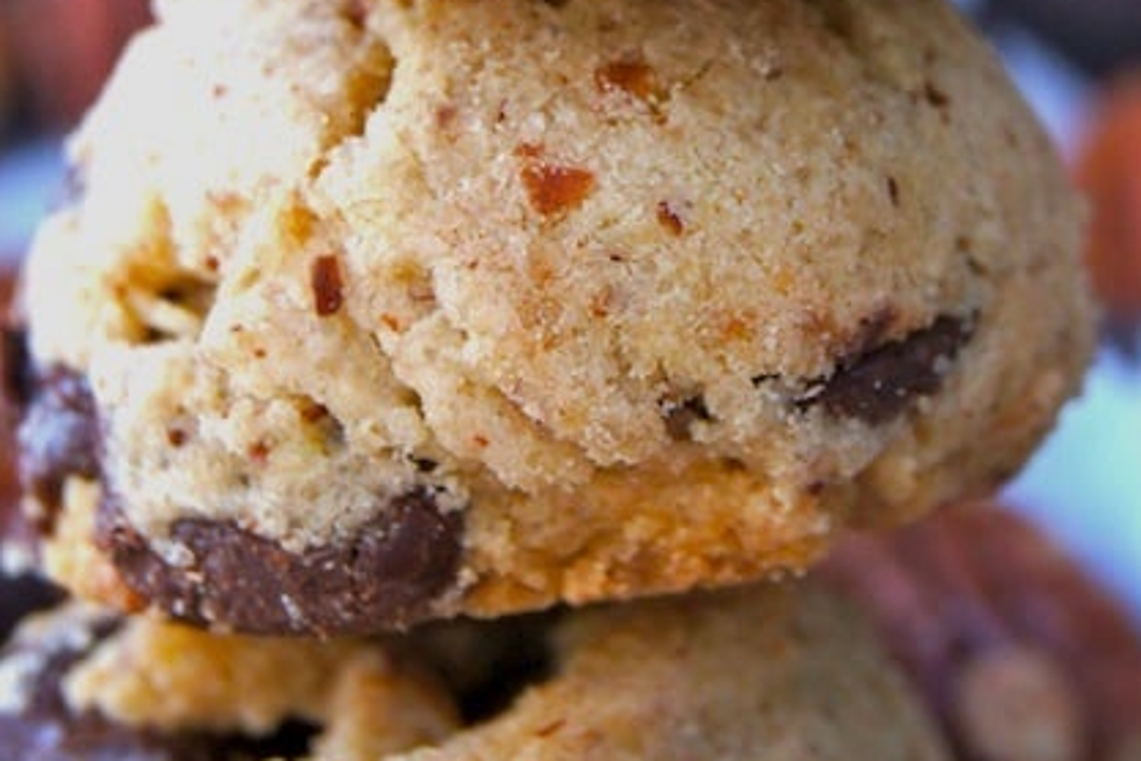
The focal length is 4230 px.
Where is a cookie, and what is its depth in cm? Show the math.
Pixel: (534, 286)
Opposite edges: (9, 359), (1076, 212)
Apparent size = √((1076 - 9)² + (359 - 212)²) = 1077 px
Real size ≈ 4.7 cm
Distance = focal length · real size / apparent size = 4230 · 4.7 / 1077 = 18.5 cm
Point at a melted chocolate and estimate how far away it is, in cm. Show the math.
Pixel: (302, 578)
Opposite edges: (124, 578), (461, 565)
Apparent size = √((461 - 124)² + (578 - 565)²) = 337 px
Real size ≈ 1.5 cm
Distance = focal length · real size / apparent size = 4230 · 1.5 / 337 = 18.8 cm
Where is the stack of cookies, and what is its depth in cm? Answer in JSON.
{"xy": [521, 209], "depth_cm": 18.1}
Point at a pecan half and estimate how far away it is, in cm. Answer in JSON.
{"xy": [1041, 693], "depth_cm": 22.9}
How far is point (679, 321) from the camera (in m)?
0.181
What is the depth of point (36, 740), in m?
0.201
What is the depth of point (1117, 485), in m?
0.261
